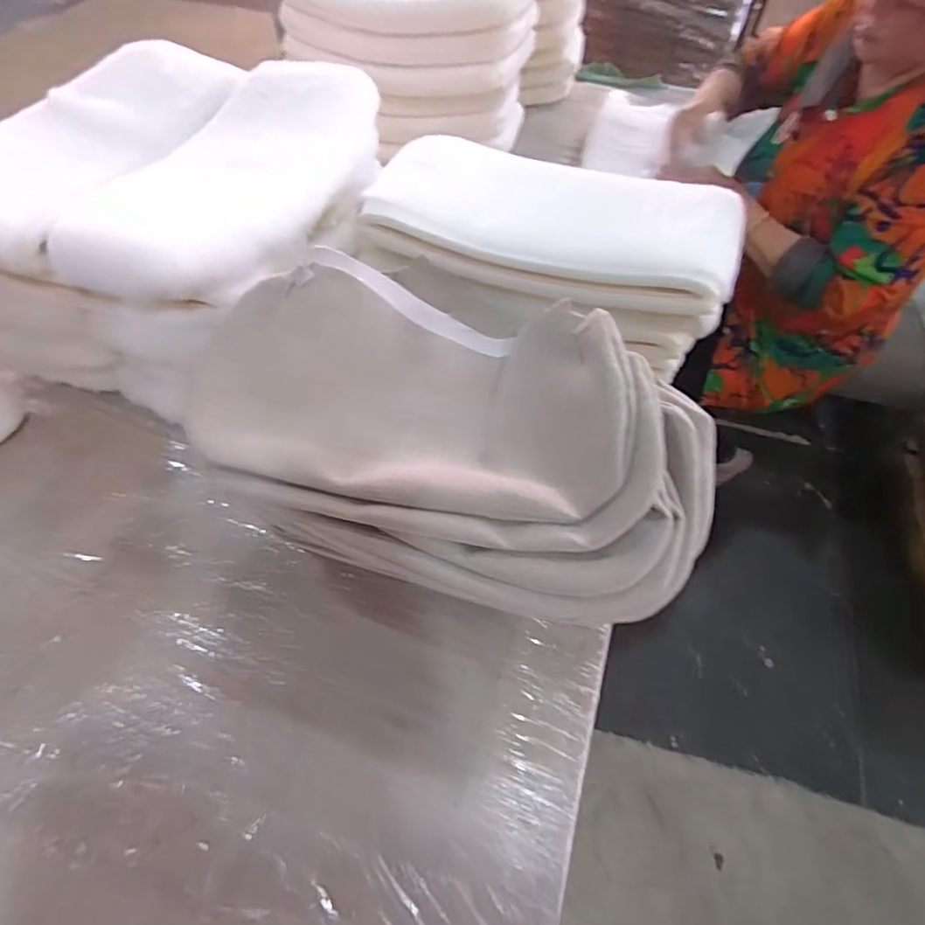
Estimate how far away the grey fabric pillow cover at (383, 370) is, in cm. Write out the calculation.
Opposite edges: (205, 347), (631, 452)
Actual span ≈ 43.0 cm
Apparent span = √((631 - 205)² + (452 - 347)²) = 439 px
Focal length ≈ 560 px
Distance = focal length · actual span / apparent span = 560 · 43.0 / 439 = 54.9 cm
